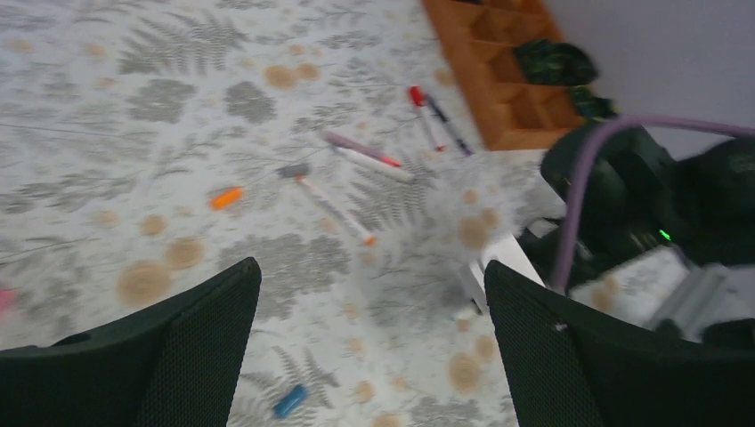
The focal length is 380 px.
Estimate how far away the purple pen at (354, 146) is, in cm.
47.4
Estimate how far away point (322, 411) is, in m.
0.343
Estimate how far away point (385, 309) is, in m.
0.407
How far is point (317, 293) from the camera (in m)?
0.385
